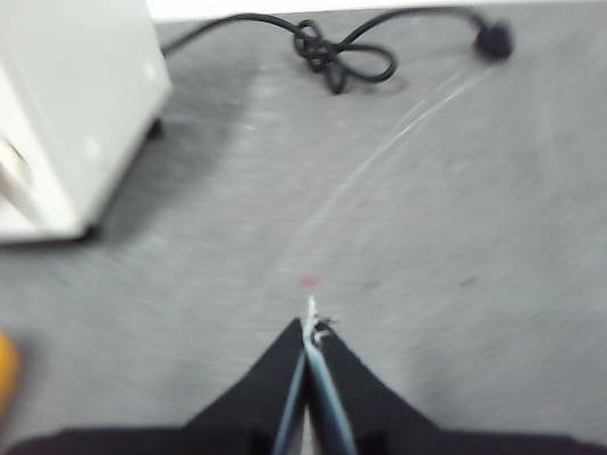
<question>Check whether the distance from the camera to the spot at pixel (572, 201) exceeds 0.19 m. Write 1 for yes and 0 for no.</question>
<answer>1</answer>
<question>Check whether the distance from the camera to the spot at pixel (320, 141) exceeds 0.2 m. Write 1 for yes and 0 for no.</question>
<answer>1</answer>
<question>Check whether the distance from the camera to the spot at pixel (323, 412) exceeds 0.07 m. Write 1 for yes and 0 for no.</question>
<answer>1</answer>
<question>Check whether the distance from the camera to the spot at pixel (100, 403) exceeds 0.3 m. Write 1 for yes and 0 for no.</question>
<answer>0</answer>
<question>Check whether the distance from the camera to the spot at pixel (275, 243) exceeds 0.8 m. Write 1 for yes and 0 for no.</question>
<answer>0</answer>
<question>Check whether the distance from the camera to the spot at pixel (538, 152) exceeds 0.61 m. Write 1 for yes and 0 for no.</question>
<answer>0</answer>
